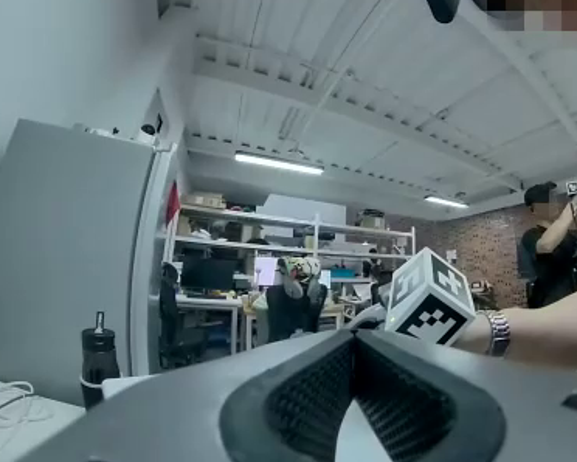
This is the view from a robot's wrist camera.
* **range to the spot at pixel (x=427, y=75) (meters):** 1.595
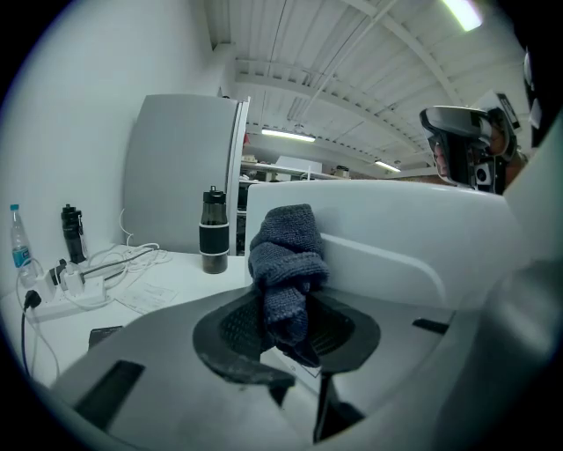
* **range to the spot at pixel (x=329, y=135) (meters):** 3.016
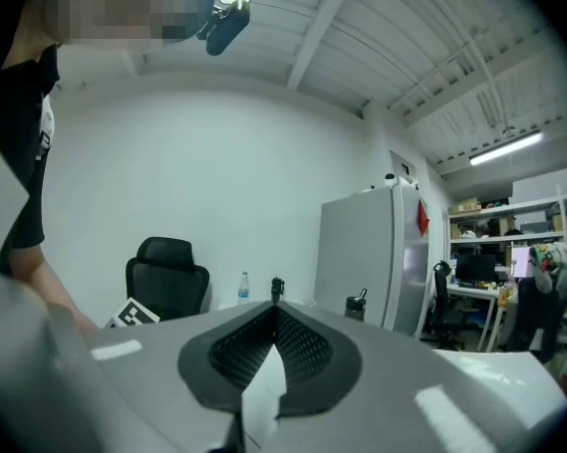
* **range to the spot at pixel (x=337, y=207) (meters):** 0.898
